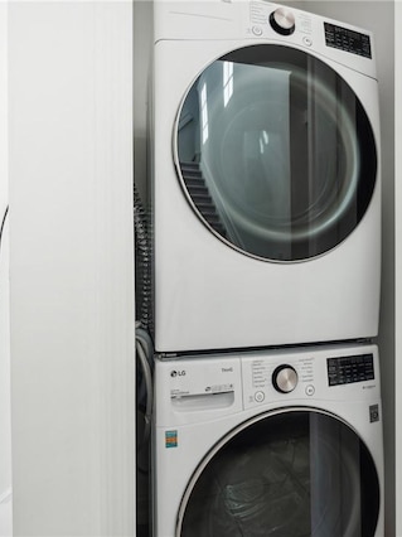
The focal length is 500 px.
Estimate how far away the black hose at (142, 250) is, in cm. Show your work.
Edge pixels: (142, 200), (144, 329)
True size ≈ 31.1 cm
Size in the image = √((144 - 142)² + (329 - 200)²) = 129 px
Depth = focal length × true size / size in the image = 500 × 31.1 / 129 = 120.5 cm
